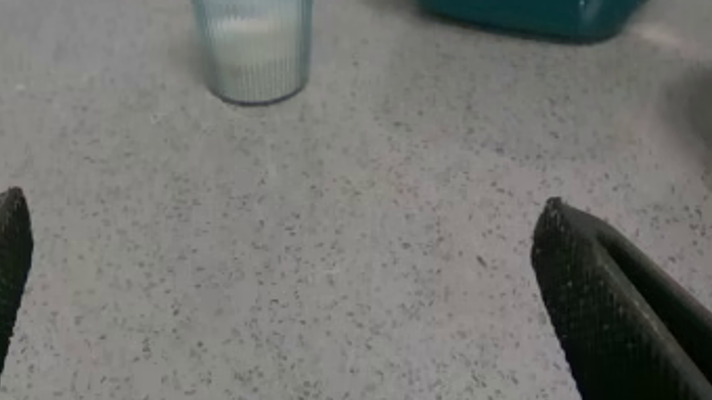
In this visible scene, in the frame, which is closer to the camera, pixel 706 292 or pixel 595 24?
pixel 706 292

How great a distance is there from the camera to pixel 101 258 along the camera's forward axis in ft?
1.144

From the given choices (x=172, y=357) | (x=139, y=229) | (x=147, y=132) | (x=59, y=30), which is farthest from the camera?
(x=59, y=30)

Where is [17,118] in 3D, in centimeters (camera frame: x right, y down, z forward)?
(-23.6, -5.9, 44.4)

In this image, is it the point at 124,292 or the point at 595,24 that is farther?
the point at 595,24

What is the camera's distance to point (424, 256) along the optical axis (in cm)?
36.0

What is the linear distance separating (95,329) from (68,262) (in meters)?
0.052

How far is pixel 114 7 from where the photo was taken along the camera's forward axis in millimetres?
565

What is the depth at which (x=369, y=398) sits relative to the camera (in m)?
0.295

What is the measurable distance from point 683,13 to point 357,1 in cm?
23.1

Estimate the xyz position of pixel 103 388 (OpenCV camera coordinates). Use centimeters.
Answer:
(-11.4, 8.6, 28.9)

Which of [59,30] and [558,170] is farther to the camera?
[59,30]

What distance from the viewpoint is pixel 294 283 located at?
0.342m

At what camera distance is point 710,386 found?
89 mm

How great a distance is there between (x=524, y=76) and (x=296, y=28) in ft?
0.518

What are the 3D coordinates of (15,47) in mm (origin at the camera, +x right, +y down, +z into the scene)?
(-275, -126, 517)

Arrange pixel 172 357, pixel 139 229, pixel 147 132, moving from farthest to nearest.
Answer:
pixel 147 132 > pixel 139 229 > pixel 172 357

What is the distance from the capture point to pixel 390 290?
13.45 inches

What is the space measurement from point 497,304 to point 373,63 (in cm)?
22.1

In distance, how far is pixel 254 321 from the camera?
322 millimetres

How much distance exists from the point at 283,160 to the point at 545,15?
20.8 centimetres

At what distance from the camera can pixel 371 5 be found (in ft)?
1.835

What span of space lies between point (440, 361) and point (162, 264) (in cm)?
14.9
